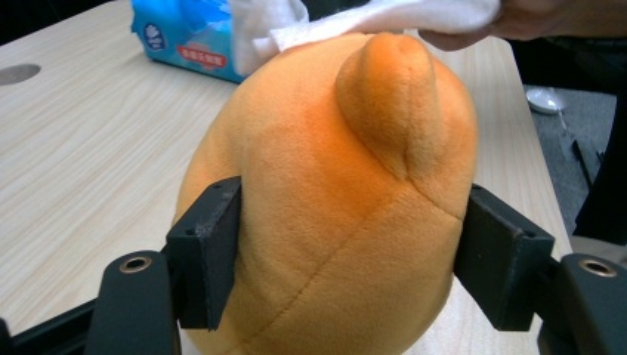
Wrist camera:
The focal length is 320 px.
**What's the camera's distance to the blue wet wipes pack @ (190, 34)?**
30.3 cm

